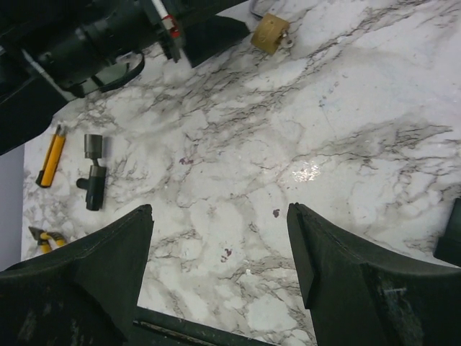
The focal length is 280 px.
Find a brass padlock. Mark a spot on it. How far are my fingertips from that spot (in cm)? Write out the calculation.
Where the fingertips would meet: pixel (221, 212), depth ≈ 14.9 cm
Brass padlock: pixel (272, 28), depth ≈ 30.7 cm
Forward = object depth − fingertip depth = 30.7 − 14.9 = 15.8 cm
Right of the fingertips ≈ 5.0 cm
Down from the fingertips ≈ -18.0 cm
Total distance = √(forward² + right² + down²) = √(15.8² + 5.0² + (-18.0)²) = 24.5 cm
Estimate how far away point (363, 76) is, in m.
0.265
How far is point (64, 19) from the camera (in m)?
0.234
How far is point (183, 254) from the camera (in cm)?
37.6
